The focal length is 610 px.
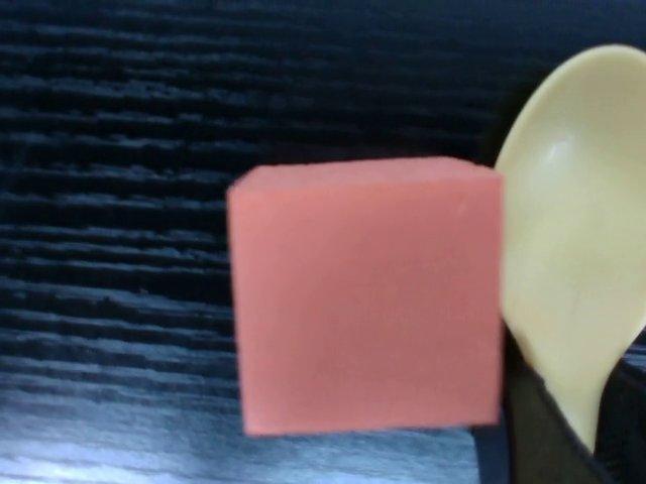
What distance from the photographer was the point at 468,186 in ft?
0.268

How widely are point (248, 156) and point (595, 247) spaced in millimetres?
71

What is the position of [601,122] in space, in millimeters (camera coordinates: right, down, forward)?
(54, -25, 117)

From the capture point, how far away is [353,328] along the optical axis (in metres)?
0.086

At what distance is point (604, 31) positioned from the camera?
0.393 feet

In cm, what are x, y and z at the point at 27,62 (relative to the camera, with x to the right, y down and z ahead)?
(-5.7, -3.7, 12.0)

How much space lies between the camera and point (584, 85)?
0.375 feet

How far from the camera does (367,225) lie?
0.082 meters

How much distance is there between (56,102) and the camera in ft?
0.400

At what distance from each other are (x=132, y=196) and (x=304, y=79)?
4.2 cm

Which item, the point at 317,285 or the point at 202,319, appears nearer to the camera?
the point at 317,285

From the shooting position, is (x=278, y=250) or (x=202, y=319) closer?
(x=278, y=250)

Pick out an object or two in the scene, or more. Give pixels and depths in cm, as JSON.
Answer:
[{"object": "spoon bowl", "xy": [575, 273], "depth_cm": 12.1}, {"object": "pink cube", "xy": [363, 308], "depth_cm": 8.4}]

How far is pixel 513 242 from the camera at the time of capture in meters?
0.120

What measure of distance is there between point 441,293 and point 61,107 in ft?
0.280

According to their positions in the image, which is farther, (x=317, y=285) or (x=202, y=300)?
(x=202, y=300)

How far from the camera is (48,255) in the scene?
12.8 centimetres

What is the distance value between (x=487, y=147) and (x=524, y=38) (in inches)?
0.86
